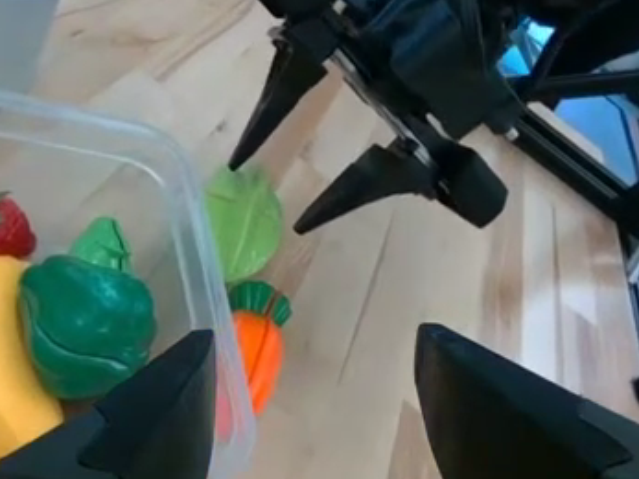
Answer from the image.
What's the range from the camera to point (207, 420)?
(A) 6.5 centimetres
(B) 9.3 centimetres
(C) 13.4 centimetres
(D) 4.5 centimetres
B
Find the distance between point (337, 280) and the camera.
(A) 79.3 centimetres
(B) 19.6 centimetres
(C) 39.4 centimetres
C
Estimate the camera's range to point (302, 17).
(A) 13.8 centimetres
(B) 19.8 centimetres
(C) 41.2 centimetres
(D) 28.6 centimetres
D
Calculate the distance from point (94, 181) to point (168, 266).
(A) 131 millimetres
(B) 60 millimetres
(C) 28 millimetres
B
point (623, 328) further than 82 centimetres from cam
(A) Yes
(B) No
B
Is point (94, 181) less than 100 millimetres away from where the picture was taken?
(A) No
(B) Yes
A
